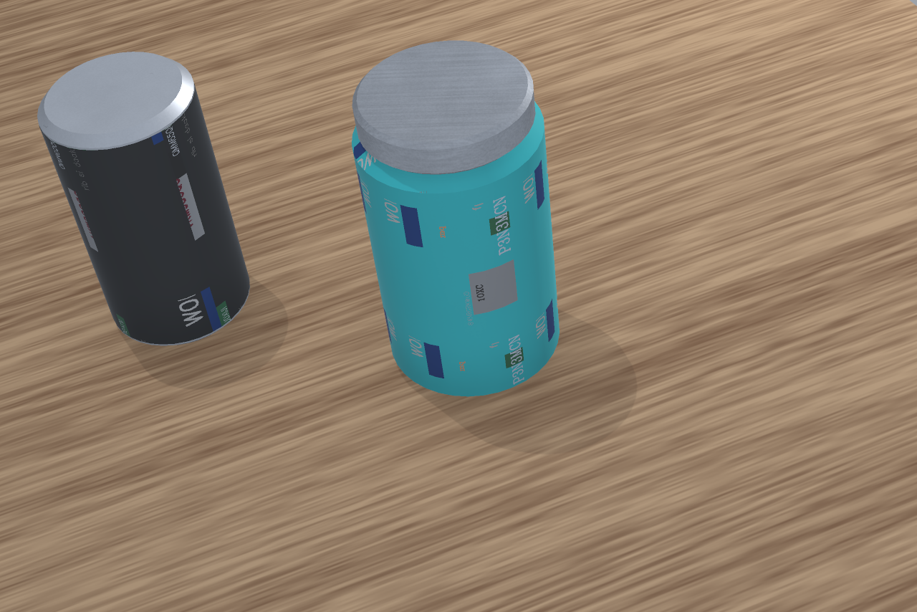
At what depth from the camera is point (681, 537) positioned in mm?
540

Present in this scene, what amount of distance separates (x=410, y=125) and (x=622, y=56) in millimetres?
288

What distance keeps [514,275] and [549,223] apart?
29mm

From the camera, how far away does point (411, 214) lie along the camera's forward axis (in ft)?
1.735

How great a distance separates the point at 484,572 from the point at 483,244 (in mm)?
126

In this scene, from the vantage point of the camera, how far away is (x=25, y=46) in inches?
33.27

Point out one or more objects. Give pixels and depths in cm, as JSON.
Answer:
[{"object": "can", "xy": [147, 195], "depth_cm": 58.1}]

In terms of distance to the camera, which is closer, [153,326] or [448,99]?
[448,99]

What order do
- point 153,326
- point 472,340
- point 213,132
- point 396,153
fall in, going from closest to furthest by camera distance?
1. point 396,153
2. point 472,340
3. point 153,326
4. point 213,132

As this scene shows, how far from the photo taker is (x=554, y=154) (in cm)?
71.8

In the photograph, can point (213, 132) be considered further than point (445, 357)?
Yes

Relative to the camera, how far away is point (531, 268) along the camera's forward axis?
1.842 feet

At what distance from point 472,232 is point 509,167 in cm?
2.9

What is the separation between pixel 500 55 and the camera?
1.782ft

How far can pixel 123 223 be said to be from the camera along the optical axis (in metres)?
0.588

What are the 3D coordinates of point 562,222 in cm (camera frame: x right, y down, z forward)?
(5.1, -4.1, 67.9)

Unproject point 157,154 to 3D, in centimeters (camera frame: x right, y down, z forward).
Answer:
(-12.3, -6.2, 57.1)

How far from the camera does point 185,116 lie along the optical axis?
57.5 centimetres
